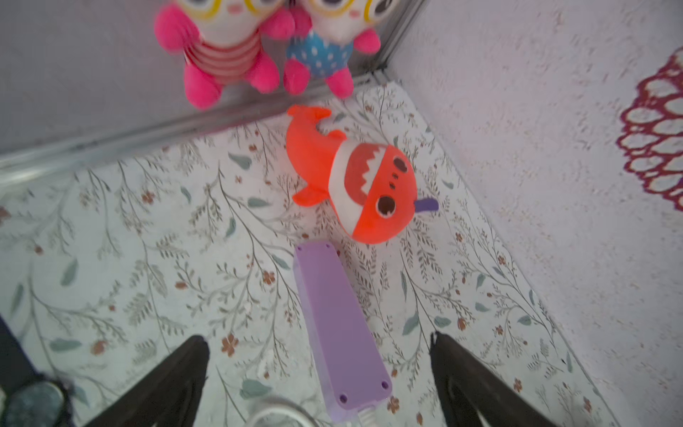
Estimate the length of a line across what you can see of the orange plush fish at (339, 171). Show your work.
True span ~ 17.3 cm
Opposite edges: (286, 139), (413, 217)
Span in pixels = sqrt((413 - 286)**2 + (217 - 139)**2) = 149 px
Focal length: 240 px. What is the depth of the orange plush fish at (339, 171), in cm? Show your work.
Depth = focal length * true span / span in pixels = 240 * 17.3 / 149 = 27.9 cm
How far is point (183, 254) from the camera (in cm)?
26.3
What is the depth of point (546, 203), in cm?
37.0
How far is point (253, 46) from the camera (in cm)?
23.9
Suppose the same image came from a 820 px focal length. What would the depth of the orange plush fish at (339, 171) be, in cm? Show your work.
Depth = focal length * true span / span in pixels = 820 * 17.3 / 149 = 95.2 cm
